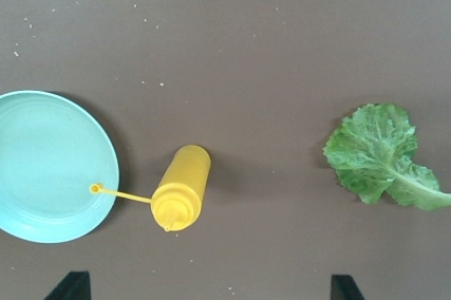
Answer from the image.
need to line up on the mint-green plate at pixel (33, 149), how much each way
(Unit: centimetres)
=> left by 25.0 cm; up by 0.0 cm
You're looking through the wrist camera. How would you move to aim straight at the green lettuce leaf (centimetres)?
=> right by 17.2 cm; up by 0.3 cm
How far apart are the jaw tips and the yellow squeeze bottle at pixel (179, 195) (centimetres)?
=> around 21.3 cm
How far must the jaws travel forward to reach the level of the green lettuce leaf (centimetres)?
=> around 33.3 cm
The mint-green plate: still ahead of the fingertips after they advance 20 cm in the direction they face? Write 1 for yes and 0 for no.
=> 1
